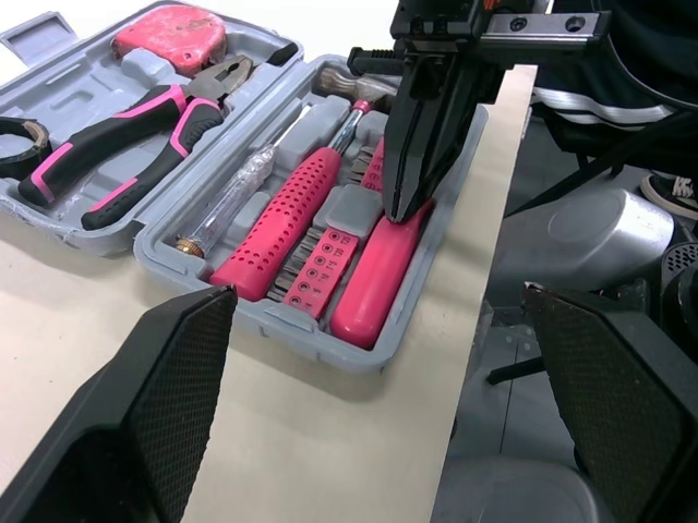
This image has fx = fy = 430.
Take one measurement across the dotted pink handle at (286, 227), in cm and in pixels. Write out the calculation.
Real size ≈ 2.0 cm
Opposite edges: (265, 211), (299, 237)
Apparent size = √((299 − 265)² + (237 − 211)²) = 43 px
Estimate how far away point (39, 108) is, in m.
0.236
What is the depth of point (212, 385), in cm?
8.6
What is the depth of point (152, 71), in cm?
25.8
